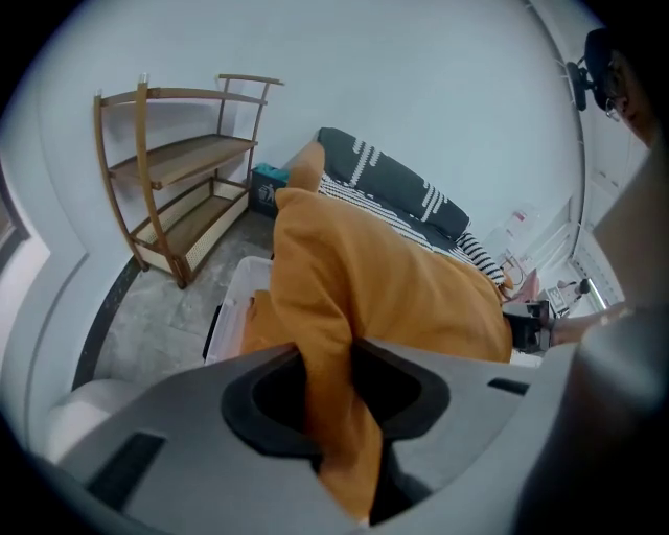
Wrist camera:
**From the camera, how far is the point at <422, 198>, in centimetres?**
Maybe 106.1 centimeters.

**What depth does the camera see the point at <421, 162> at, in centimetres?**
Roughly 91.6 centimeters from the viewpoint.

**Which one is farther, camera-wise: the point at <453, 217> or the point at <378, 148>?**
The point at <453, 217> is further.

